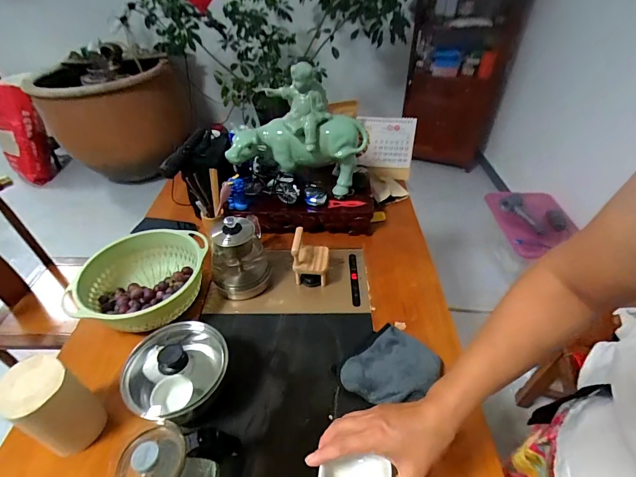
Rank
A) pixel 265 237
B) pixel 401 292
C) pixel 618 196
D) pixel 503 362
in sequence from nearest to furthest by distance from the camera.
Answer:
pixel 618 196 < pixel 503 362 < pixel 401 292 < pixel 265 237

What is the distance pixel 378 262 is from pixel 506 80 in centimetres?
201.0

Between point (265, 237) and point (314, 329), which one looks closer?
point (314, 329)

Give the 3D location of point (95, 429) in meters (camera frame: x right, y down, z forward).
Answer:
(-0.350, 0.299, 0.531)

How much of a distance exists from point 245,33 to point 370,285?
74.90 inches

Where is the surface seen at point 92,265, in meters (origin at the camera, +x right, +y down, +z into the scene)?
(-0.486, 0.057, 0.729)

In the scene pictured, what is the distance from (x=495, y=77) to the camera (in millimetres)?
2113

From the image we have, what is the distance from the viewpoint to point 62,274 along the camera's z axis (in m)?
1.24

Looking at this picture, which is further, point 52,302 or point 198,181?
point 52,302

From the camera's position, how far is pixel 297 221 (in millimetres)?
886

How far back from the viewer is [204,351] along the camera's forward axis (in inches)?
25.10

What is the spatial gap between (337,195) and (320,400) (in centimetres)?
50.8

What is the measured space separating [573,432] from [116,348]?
0.72 meters

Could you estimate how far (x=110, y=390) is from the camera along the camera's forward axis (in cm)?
59.2

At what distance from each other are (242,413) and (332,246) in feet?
1.45

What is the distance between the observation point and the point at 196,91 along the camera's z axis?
7.826 ft

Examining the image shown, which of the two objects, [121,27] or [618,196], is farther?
[121,27]

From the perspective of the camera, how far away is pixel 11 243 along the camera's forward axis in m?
1.14

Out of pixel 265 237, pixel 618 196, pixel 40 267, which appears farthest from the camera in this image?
pixel 40 267

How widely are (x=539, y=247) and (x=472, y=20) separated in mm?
1656

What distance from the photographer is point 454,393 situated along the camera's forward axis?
1.254 ft

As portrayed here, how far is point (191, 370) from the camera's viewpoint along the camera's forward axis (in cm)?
60.3

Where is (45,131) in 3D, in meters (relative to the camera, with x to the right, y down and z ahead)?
(-1.814, -0.714, 2.248)
